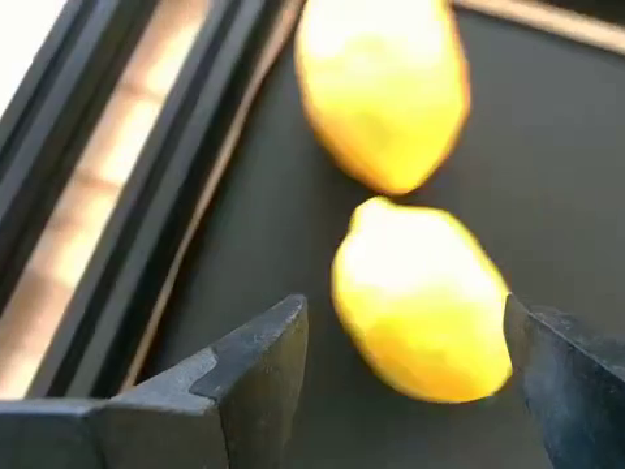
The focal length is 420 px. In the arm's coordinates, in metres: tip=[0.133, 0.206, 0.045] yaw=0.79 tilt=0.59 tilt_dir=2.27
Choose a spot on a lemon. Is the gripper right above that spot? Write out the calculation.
Lemon: pixel (421, 317)
Spot straight below the gripper: (401, 315)
Gap right in the image ≈ 0.006 m
Gap up in the image ≈ -0.001 m
Image right, in the arm's axes = (cos(yaw), sin(yaw)) = (cos(0.79), sin(0.79)) = (0.704, 0.710)
Image up, in the arm's axes = (-sin(yaw), cos(yaw)) = (-0.710, 0.704)
Move = gap right * image right + gap up * image up = 0.006 * (0.704, 0.710) + (-0.001) * (-0.710, 0.704) = (0.005, 0.004) m
New position = tip + move = (0.133, 0.206) + (0.005, 0.004) = (0.138, 0.210) m
Distance to move = sqrt(0.005^2 + 0.004^2) = 0.006 m
Lined up (within 0.02 m)? 0.006 < 0.02, so yes
